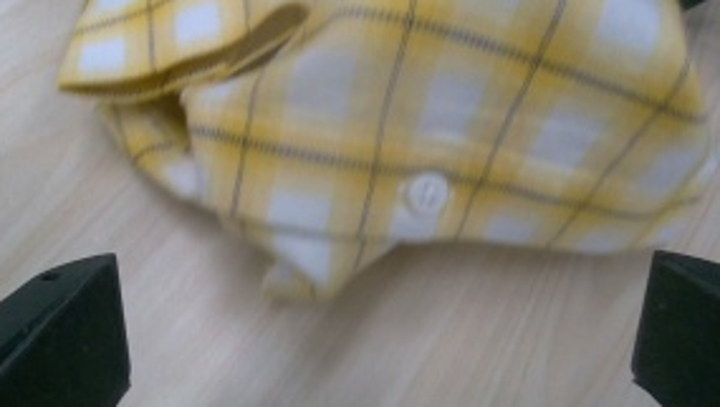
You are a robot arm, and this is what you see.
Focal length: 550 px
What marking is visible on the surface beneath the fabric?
The surface has a pale, streaky pattern resembling wood grain.

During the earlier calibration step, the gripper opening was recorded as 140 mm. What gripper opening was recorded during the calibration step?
The recorded gripper opening was 140 mm.

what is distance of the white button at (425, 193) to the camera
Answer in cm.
12.8 centimeters

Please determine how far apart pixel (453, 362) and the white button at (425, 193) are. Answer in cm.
5.7 centimeters

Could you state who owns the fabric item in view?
The photo does not show who owns the fabric item, so I cannot tell.

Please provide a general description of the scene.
A crumpled piece of fabric, which appears to be a garment, rests on a light-coloured surface. Two dark gripper fingers are visible at the lower left and lower right edges of the image.

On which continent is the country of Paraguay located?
Paraguay is located in South America.

